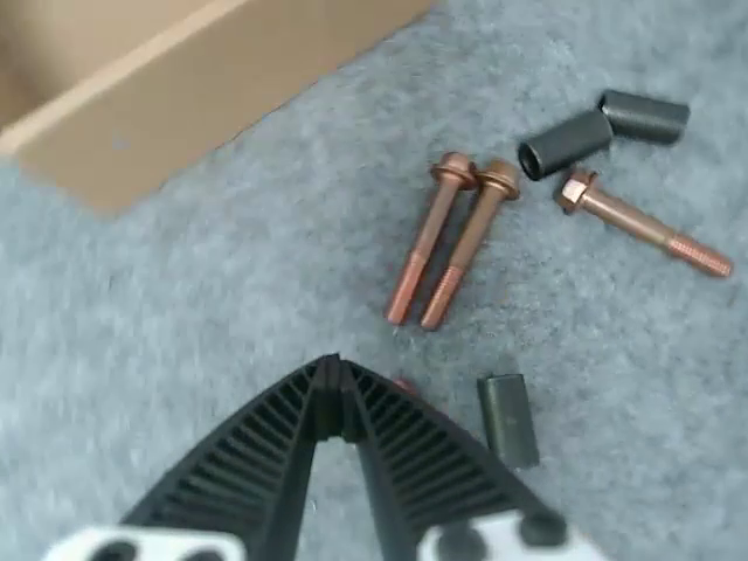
Query: I'd like the real length of the lone sleeve at pixel (507, 417), please.
a. 4.1 in
b. 7.2 in
c. 1.3 in
d. 2.4 in
Result: c
Query: Measure the width of the lone sleeve at pixel (507, 417) from the image.
a. 1.5 in
b. 0.7 in
Result: b
Query: Checking: how far is the lone sleeve at pixel (507, 417) from my camera right now?
a. 7.8 in
b. 15.1 in
c. 29.3 in
Result: a
